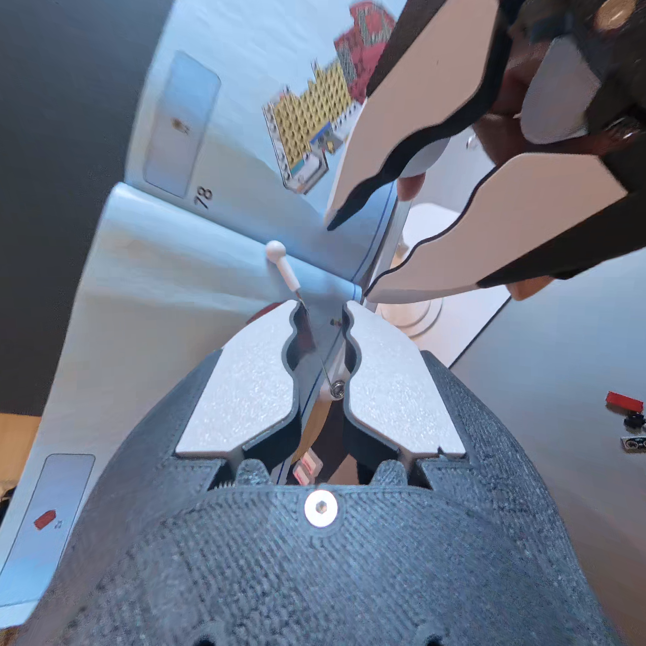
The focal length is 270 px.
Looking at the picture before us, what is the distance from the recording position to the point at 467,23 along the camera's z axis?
0.076 m

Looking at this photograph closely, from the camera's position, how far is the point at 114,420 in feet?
0.425

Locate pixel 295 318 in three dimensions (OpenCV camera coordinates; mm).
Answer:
(-12, -2, 119)

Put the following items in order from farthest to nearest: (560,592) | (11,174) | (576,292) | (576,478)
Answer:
(576,292), (576,478), (11,174), (560,592)

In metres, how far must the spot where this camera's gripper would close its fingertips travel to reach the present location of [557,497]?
0.236

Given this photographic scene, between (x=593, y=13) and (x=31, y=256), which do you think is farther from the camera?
(x=31, y=256)

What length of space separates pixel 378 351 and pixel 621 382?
226 millimetres

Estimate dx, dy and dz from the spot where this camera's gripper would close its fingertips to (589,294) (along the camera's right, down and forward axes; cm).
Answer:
(21.7, -1.4, 7.6)

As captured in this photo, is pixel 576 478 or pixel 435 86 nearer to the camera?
pixel 435 86

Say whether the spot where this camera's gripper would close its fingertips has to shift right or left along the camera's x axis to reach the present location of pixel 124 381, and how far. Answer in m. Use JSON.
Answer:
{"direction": "left", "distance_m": 0.093}

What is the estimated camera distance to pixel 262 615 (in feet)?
0.126

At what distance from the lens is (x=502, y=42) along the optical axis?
0.077 m

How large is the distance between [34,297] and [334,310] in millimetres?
143

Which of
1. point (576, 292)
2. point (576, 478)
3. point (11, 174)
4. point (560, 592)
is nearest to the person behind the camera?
point (560, 592)

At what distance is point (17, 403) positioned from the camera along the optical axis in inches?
4.91

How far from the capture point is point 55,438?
0.399 ft

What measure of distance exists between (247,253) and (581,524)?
293 millimetres

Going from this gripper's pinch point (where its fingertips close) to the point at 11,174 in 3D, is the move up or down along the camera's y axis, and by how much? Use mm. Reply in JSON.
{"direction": "up", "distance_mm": 51}

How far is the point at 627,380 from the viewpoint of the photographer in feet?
0.642

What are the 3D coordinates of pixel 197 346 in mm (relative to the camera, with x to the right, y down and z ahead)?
(-64, 12, 137)

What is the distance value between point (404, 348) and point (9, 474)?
183 mm

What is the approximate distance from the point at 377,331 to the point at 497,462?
5.5cm

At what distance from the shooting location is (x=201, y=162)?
0.126 meters

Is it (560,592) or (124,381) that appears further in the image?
(124,381)

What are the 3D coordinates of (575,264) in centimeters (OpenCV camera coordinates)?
(7.2, -1.7, 7.7)

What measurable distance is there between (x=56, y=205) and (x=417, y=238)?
0.323 metres

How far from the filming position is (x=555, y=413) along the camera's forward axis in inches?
8.57
